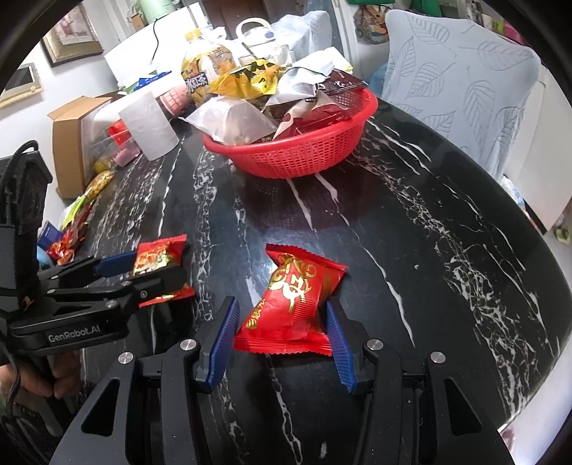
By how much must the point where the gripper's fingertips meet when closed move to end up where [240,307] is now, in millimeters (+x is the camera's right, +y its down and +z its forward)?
(-29, 7, 16)

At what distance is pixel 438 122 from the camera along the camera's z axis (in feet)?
1.15

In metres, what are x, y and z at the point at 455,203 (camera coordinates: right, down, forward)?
(0.149, -0.035, 0.142)

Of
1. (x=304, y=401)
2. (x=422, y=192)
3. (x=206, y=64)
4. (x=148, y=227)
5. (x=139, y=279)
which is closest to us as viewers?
(x=304, y=401)

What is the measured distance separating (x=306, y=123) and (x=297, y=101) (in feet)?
0.07

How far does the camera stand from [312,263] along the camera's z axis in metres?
0.12

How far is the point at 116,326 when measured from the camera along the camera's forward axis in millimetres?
90

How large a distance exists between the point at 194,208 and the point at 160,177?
0.14 meters

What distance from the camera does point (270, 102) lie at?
0.513ft

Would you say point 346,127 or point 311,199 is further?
point 311,199

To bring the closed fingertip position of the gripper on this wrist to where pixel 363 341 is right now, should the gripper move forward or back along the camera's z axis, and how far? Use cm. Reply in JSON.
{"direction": "back", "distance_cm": 5.2}

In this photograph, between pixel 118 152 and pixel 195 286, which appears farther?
pixel 118 152

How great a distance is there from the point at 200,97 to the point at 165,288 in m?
0.35

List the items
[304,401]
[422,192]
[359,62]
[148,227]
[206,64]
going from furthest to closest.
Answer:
1. [359,62]
2. [206,64]
3. [148,227]
4. [422,192]
5. [304,401]

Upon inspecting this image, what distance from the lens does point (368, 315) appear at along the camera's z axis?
4.72 inches

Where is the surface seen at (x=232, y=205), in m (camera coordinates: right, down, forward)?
(-0.047, -0.038, 0.206)

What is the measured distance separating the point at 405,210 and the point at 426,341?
100 millimetres

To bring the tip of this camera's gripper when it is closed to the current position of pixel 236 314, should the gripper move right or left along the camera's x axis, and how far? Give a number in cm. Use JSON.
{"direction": "left", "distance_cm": 2.5}

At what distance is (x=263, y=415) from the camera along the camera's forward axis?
10.0cm

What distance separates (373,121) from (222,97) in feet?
0.62

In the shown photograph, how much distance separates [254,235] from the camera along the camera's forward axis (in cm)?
17.7

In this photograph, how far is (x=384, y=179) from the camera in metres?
0.18

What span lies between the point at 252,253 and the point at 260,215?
3.9 cm

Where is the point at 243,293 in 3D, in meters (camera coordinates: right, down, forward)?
(-0.026, 0.034, 0.150)

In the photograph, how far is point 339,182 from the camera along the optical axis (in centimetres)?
18.7

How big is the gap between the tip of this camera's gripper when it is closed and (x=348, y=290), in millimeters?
42

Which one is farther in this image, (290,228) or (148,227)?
(148,227)
